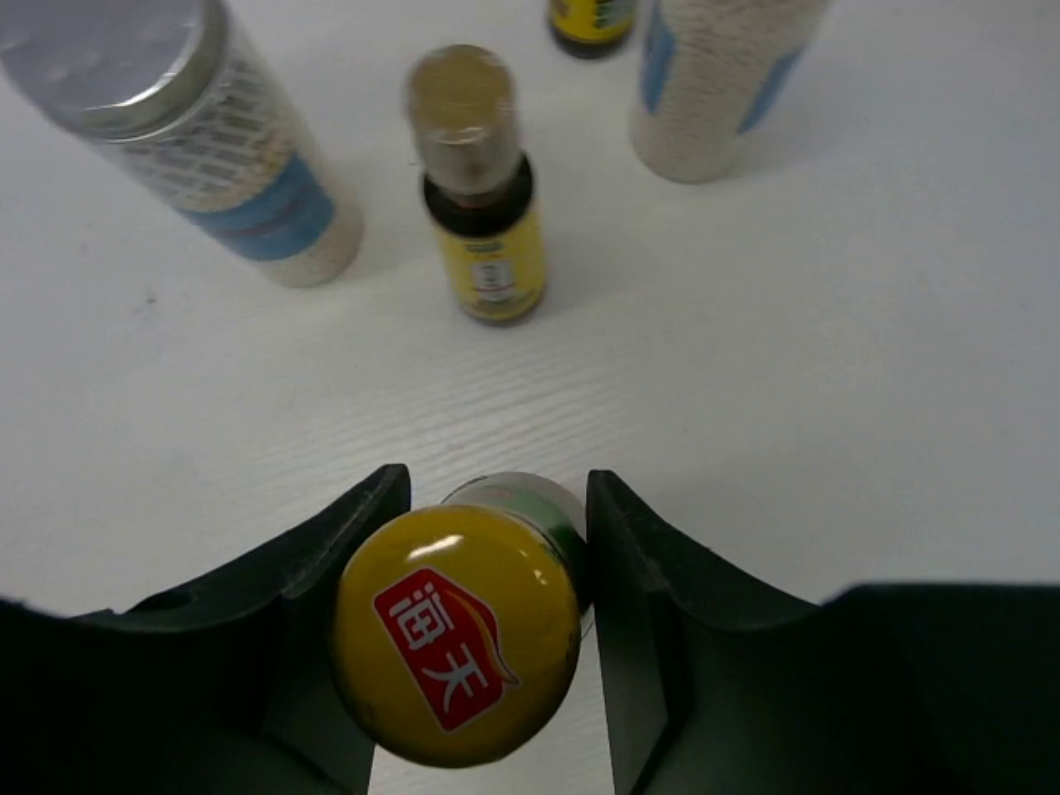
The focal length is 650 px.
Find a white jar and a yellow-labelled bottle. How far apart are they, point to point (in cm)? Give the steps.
White jar: pixel (719, 57), depth ≈ 22.3 cm
Yellow-labelled bottle: pixel (461, 91), depth ≈ 15.9 cm
Difference across the image ≈ 9.5 cm
Depth difference = 22.3 − 15.9 = 6.4 cm
Straight-line distance = √(difference across the image² + depth difference²) = √(9.5² + 6.4²) = 11.5 cm
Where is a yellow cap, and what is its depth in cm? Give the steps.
Location: (457, 621)
Edge pixels: (333, 636), (578, 636)
Size in the image = 578 − 333 = 245 px
Real size ≈ 3.2 cm
Distance from the camera = focal length × real size / size in the image = 650 × 3.2 / 245 = 8.5 cm
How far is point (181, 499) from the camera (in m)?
0.295
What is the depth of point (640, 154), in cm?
31.0
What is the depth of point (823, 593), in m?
0.282
